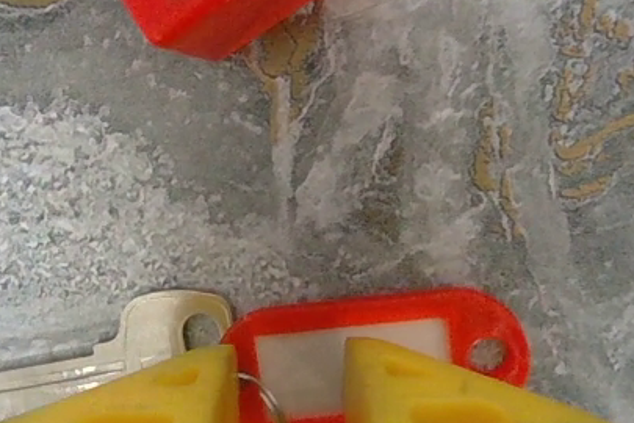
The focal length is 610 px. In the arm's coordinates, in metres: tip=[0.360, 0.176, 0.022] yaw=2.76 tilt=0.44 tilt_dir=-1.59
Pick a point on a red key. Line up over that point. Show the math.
Red key: pixel (315, 357)
Spot straight below the gripper: (293, 369)
Gap right in the picture ≈ 0.002 m
Gap up in the picture ≈ 0.002 m
Picture right, in the arm's axes = (cos(yaw), sin(yaw)) = (cos(2.76), sin(2.76)) = (-0.928, 0.372)
Picture up, in the arm's axes = (-sin(yaw), cos(yaw)) = (-0.372, -0.928)
Move = gap right × picture right + gap up × picture up = 0.002 × (-0.928, 0.372) + 0.002 × (-0.372, -0.928) = (-0.003, -0.001) m
New position = tip + move = (0.360, 0.176) + (-0.003, -0.001) = (0.357, 0.175) m
Length of the move = √((-0.003)² + (-0.001)²) = 0.003 m
Already lined up (within 0.02 m)? 0.003 < 0.02, so yes
